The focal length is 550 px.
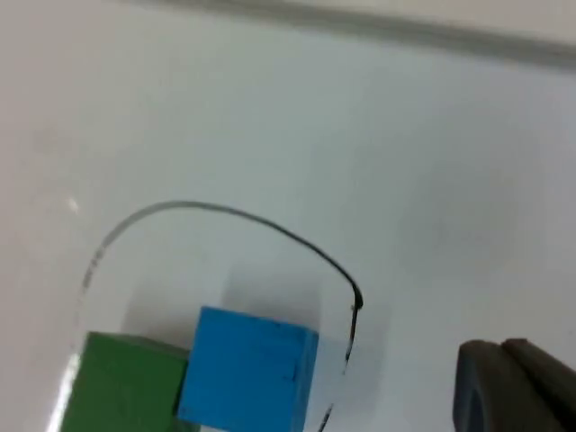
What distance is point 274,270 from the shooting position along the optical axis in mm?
297

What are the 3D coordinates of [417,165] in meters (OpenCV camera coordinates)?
(0.070, -0.036, 0.297)

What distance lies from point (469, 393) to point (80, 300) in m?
0.252

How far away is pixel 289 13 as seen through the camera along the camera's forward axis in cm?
32.7

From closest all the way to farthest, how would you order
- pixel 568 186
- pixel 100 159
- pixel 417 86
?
1. pixel 568 186
2. pixel 417 86
3. pixel 100 159

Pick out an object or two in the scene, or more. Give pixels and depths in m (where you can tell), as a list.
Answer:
- green cube (127, 382): 0.245 m
- blue cube (247, 367): 0.237 m
- ring (273, 225)

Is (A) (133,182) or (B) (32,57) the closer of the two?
(A) (133,182)

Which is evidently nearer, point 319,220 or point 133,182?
point 319,220

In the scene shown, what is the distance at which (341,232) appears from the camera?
0.969 feet

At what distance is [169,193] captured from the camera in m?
0.316

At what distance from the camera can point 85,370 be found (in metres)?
0.249

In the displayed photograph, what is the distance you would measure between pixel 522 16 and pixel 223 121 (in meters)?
0.176

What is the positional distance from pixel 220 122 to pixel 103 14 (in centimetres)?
10.9

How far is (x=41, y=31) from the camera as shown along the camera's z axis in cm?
35.3

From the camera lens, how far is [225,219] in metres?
0.307

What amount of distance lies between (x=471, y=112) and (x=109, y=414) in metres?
0.235

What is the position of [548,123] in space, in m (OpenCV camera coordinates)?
(0.137, -0.057, 0.290)

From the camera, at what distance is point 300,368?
236mm
